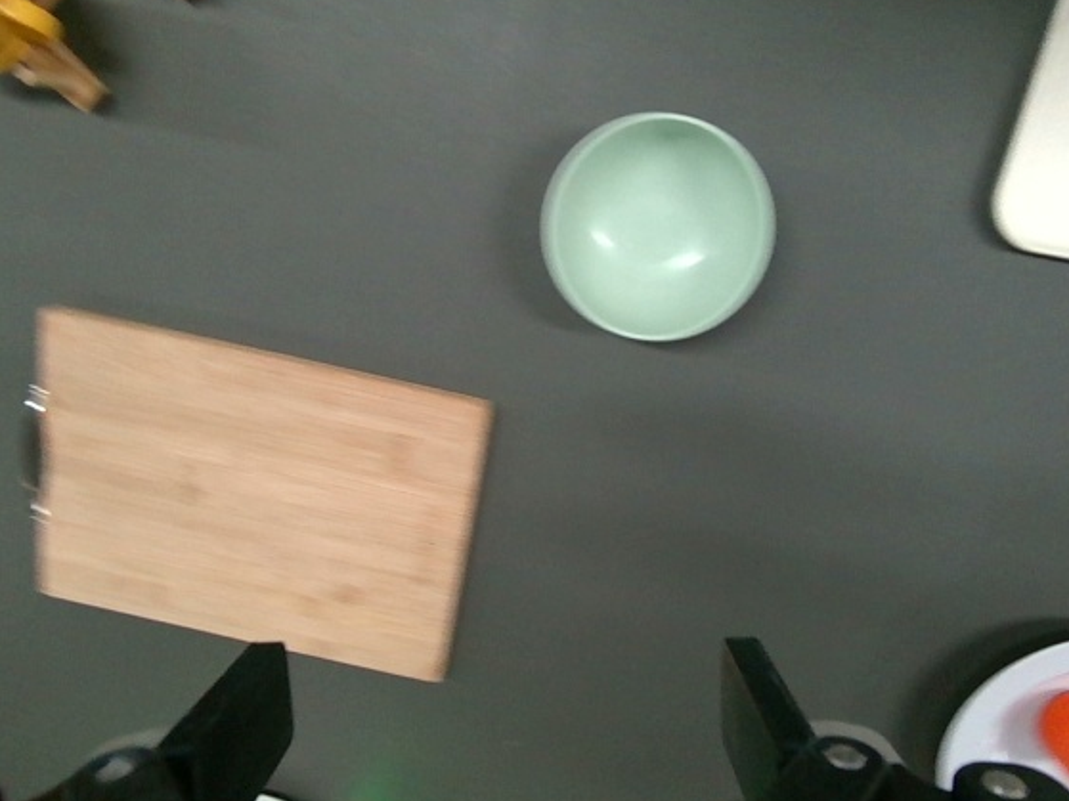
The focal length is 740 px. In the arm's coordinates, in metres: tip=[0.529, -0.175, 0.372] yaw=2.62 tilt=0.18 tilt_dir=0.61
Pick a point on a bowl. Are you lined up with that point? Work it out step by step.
Bowl: at (656, 216)
Going straight down, the gripper lands at: (579, 363)
Offset right in the picture ≈ 0.054 m
Offset up in the picture ≈ 0.101 m
Picture right, in the arm's axes = (cos(yaw), sin(yaw)) = (cos(2.62), sin(2.62)) = (-0.867, 0.498)
Picture up, in the arm's axes = (-sin(yaw), cos(yaw)) = (-0.498, -0.867)
Move = offset right · picture right + offset up · picture up = 0.054 · (-0.867, 0.498) + 0.101 · (-0.498, -0.867) = (-0.097, -0.061) m
Target = tip + move = (0.529, -0.175) + (-0.097, -0.061) = (0.432, -0.236) m
Length of the move = √((-0.097)² + (-0.061)²) = 0.115 m
Lined up (within 0.02 m)? 0.115 ≥ 0.02, so no
